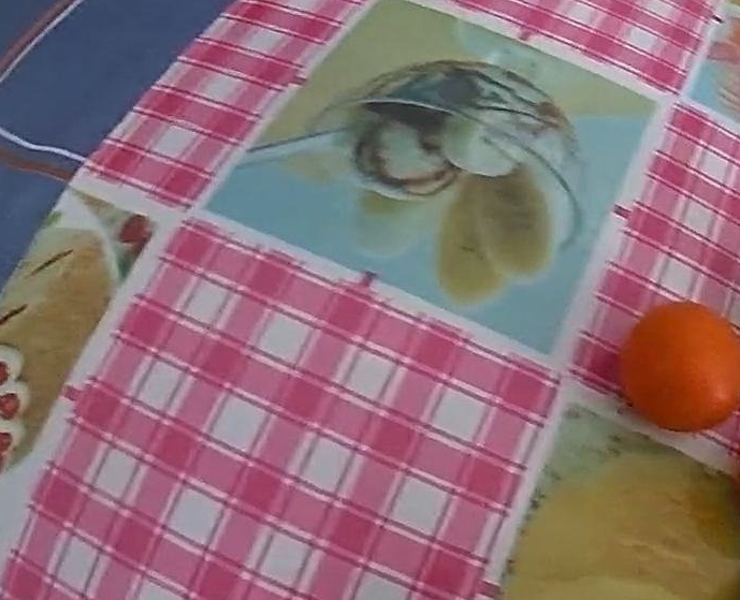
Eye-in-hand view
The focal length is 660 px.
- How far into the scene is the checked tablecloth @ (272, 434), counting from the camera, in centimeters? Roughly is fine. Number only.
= 17
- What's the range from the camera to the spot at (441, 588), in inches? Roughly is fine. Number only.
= 6
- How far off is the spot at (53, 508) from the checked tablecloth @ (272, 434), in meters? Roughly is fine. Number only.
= 0.07
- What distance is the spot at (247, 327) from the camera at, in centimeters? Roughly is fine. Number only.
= 18
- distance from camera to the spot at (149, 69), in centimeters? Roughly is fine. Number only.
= 23
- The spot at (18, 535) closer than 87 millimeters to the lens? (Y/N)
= N
